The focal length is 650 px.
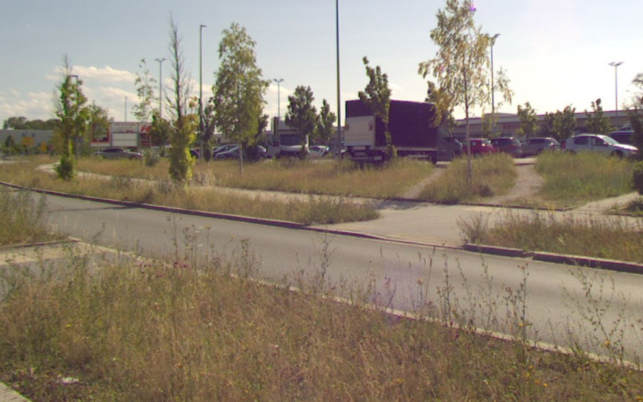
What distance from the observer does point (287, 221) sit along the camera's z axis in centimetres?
1445

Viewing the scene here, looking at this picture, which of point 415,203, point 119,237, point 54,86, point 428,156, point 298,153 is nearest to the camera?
point 119,237

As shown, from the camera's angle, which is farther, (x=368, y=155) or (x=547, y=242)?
(x=368, y=155)

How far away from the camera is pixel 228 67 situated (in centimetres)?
3043

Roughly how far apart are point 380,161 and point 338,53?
6.51 metres

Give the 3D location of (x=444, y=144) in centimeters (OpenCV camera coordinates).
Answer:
(668, -297, 3462)

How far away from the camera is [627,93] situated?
79.1 feet

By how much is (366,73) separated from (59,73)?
13125 millimetres

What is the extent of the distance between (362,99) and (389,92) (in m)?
1.30

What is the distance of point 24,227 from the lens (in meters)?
10.7

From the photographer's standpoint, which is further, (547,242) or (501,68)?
(501,68)

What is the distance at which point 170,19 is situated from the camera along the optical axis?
19.8 meters

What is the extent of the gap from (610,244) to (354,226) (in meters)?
5.89

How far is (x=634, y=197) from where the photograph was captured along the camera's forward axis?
1705 centimetres

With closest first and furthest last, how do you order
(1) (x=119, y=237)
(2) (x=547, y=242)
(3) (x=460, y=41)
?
(2) (x=547, y=242), (1) (x=119, y=237), (3) (x=460, y=41)

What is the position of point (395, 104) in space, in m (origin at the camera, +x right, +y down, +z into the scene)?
(3.76, -4.74, 32.38)

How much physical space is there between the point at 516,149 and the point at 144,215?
119ft

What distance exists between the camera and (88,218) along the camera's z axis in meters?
16.0

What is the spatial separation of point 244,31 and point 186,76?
1168 centimetres

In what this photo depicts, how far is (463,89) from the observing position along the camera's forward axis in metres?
20.5

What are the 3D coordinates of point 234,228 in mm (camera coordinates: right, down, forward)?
(-1743, 526, 13657)

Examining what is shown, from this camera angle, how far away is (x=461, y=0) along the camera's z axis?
21166mm

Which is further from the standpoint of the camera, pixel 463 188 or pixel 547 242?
pixel 463 188
